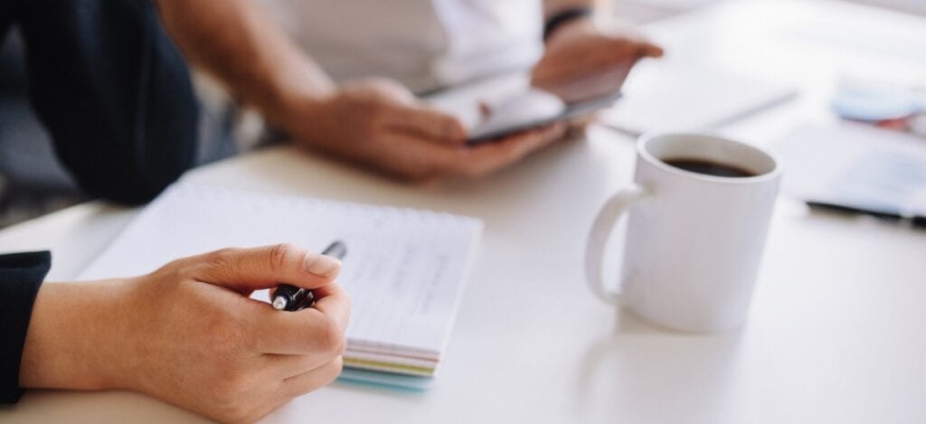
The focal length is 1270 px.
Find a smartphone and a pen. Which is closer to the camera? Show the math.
Smartphone: pixel (537, 123), depth: about 92.2 cm
Pen: pixel (300, 295), depth: about 66.6 cm
Depths: 66.6 < 92.2
Closer to the camera: pen
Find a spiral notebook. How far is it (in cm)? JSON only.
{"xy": [374, 266], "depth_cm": 78.4}
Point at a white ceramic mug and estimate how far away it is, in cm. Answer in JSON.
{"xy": [689, 233], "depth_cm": 72.6}
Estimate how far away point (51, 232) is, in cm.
83.9
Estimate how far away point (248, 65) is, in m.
1.087
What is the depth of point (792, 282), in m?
0.815
